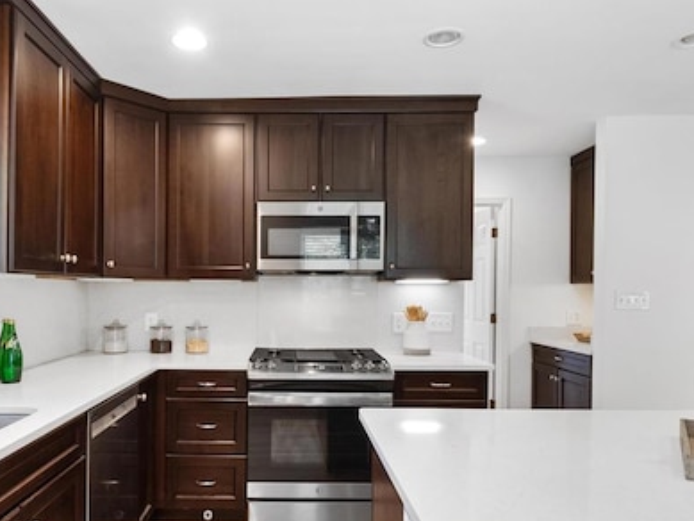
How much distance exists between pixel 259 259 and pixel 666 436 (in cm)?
219

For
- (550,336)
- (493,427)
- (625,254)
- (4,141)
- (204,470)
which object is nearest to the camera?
(493,427)

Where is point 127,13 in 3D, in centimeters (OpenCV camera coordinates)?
(-88, -97, 219)

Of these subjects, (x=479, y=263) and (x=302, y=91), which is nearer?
(x=302, y=91)

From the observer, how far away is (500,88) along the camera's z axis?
3.07 meters

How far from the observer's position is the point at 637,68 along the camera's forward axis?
287 centimetres

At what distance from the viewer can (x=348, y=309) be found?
11.5 feet

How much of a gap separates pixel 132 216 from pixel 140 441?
3.98ft

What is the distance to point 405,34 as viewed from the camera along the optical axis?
7.94ft

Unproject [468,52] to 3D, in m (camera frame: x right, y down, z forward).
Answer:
(0.54, -0.94, 2.62)

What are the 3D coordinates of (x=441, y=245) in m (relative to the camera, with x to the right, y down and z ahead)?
(0.54, -0.08, 3.22)

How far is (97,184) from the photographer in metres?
2.78

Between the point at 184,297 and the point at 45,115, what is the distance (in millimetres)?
1473

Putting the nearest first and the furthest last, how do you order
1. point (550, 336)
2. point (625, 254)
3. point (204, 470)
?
point (204, 470) < point (625, 254) < point (550, 336)

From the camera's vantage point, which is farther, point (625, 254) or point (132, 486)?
point (625, 254)

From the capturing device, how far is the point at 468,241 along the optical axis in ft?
10.5

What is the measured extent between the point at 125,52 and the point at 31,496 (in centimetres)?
197

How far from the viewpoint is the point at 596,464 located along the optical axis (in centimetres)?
119

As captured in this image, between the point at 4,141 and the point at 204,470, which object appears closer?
the point at 4,141

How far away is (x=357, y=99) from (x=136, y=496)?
238 cm

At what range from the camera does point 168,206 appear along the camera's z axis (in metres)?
3.12

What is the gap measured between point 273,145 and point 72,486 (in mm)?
2097

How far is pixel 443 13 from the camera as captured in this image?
7.40 ft
